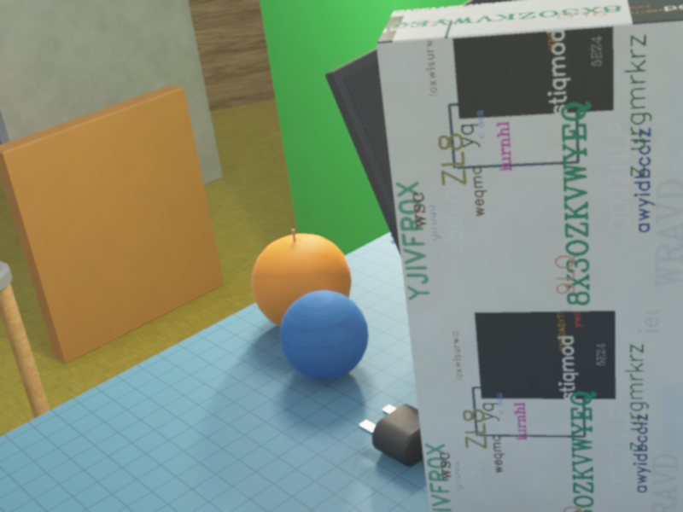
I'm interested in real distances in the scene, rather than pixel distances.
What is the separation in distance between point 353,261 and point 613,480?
1.304ft

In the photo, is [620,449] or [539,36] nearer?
[539,36]

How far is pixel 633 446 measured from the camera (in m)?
0.577

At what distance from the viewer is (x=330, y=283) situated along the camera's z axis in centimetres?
80.3

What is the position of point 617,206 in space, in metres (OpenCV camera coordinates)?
(0.138, -0.025, 0.511)

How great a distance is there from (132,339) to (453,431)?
1.738m

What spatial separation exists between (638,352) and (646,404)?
0.111ft

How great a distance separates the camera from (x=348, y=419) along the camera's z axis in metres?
0.725

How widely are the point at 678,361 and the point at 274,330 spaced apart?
0.382 metres

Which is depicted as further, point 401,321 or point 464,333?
point 401,321

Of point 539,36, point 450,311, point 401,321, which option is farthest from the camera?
point 401,321

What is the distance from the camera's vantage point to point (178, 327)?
2.271 metres

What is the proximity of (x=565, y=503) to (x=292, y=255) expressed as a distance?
30.1 cm

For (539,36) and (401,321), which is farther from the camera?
(401,321)

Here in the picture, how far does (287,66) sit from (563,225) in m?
1.470

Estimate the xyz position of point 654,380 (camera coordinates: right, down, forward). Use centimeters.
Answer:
(17.0, 6.7, 55.5)

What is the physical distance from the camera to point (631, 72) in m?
0.479

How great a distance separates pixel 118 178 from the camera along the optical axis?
2.150 metres

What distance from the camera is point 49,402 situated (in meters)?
2.067

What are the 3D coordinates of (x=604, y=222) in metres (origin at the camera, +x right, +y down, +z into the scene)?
(0.133, -0.017, 0.517)

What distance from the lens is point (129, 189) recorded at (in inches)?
85.62

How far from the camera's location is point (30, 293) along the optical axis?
251.5 centimetres

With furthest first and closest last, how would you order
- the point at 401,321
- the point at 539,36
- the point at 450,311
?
1. the point at 401,321
2. the point at 450,311
3. the point at 539,36
